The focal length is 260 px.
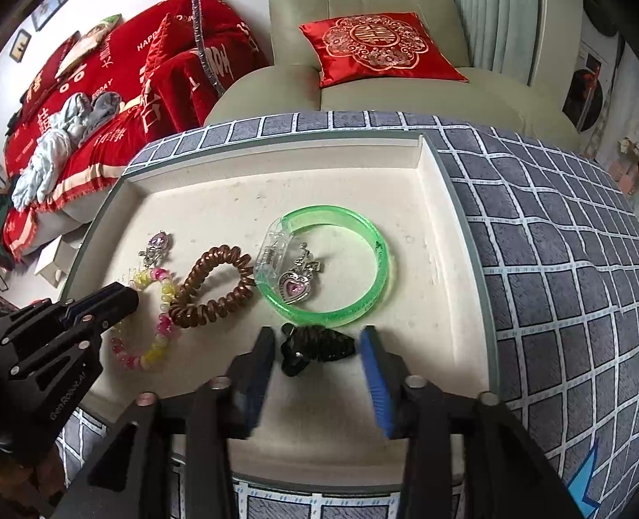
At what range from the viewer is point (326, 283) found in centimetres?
14.6

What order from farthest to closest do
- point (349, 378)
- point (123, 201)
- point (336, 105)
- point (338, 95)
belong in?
point (338, 95)
point (336, 105)
point (123, 201)
point (349, 378)

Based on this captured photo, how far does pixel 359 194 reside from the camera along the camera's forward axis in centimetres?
18.1

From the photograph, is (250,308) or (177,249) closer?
(250,308)

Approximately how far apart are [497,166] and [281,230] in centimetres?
20.8

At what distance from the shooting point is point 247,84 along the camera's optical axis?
511mm

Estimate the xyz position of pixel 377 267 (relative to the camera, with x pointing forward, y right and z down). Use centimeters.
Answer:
(14.8, 3.4, 0.4)

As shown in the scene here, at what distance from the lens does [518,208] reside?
16.2cm

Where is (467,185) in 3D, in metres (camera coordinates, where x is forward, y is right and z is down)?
(0.180, 0.121, -0.061)

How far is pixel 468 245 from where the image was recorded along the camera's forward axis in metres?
0.12

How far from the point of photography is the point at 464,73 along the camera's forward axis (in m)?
0.54

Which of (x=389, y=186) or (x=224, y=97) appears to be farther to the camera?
(x=224, y=97)

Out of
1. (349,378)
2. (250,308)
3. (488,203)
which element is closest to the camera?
(349,378)

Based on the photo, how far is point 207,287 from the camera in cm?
15.2

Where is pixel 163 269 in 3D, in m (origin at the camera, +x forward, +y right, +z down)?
(0.157, -0.110, 0.006)

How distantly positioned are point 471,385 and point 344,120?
260 mm

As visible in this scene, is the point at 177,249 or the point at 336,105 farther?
the point at 336,105

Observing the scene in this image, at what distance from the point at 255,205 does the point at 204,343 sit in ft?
0.34

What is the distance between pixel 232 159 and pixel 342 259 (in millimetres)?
127

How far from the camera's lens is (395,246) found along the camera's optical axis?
15.5 centimetres

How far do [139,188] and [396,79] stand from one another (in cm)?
61.5

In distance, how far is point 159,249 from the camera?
0.17m

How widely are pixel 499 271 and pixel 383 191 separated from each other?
0.329 feet
